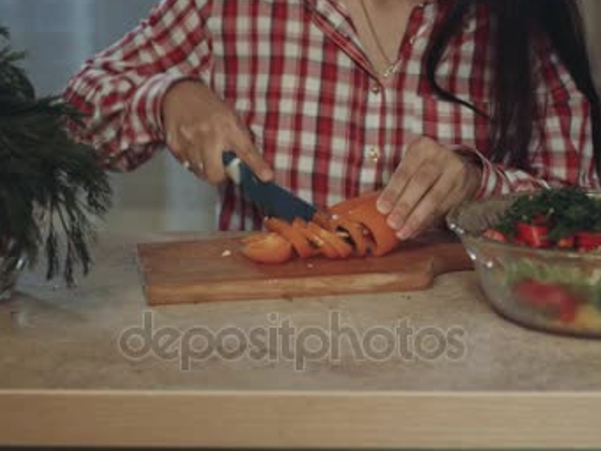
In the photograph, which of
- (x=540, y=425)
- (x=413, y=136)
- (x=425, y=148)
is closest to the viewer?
(x=540, y=425)

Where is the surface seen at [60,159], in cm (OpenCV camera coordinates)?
(-23, -6, 110)

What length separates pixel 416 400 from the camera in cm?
94

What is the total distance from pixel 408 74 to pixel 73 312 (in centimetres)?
74

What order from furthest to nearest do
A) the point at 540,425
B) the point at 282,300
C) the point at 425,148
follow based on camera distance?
1. the point at 425,148
2. the point at 282,300
3. the point at 540,425

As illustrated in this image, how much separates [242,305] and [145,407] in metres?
0.26

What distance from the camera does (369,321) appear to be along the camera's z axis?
1142 mm

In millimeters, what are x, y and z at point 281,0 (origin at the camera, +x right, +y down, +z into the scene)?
(-29, -339, 1717)

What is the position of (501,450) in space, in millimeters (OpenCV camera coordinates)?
(176, 197, 998)

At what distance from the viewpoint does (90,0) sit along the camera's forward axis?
307 centimetres

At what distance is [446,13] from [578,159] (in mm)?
290

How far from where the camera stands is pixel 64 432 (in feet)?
3.12

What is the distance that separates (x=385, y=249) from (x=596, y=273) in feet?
1.09

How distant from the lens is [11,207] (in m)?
1.05

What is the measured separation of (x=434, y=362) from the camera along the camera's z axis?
1025mm

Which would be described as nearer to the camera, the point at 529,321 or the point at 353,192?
the point at 529,321

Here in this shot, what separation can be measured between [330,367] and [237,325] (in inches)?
5.9

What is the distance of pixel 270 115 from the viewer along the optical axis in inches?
68.3

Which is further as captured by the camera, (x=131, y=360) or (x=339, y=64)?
(x=339, y=64)

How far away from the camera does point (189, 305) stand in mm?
1194

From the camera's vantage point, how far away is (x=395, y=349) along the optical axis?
1.06m

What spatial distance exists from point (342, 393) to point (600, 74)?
7.82 ft

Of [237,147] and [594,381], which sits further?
[237,147]
